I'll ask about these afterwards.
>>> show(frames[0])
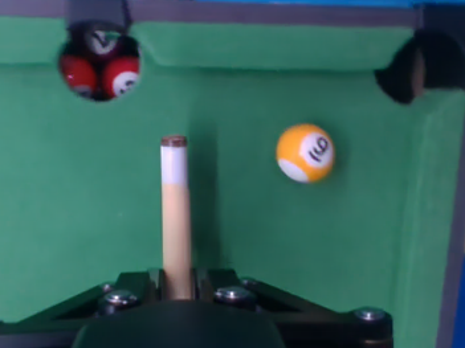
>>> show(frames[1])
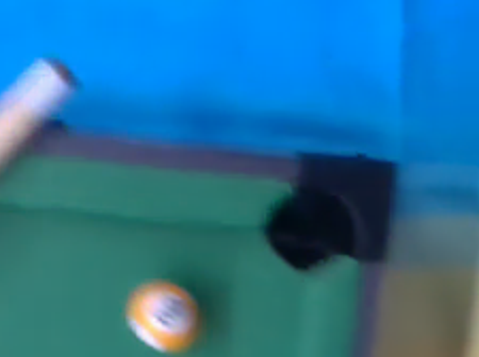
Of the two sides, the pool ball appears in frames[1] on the left.
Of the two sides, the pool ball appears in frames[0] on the right.
